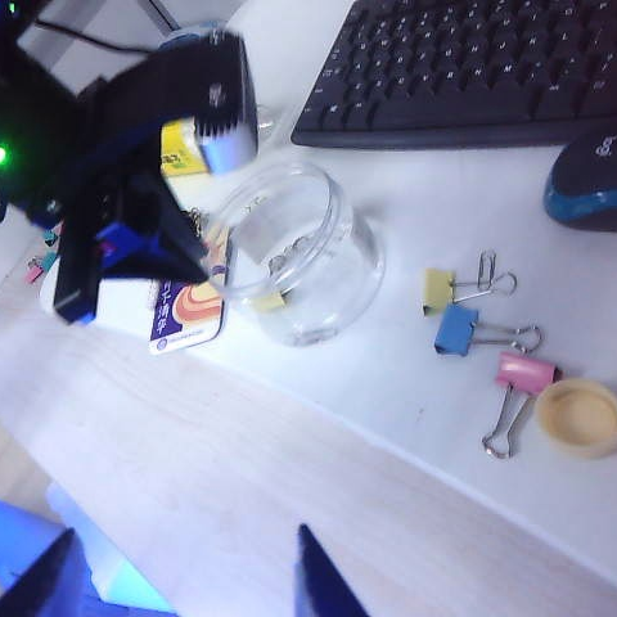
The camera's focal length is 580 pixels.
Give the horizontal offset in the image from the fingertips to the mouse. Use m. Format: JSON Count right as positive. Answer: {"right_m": 0.169}
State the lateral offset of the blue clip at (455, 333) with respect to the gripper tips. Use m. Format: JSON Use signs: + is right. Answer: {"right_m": 0.113}
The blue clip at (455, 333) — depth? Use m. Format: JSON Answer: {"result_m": 0.306}
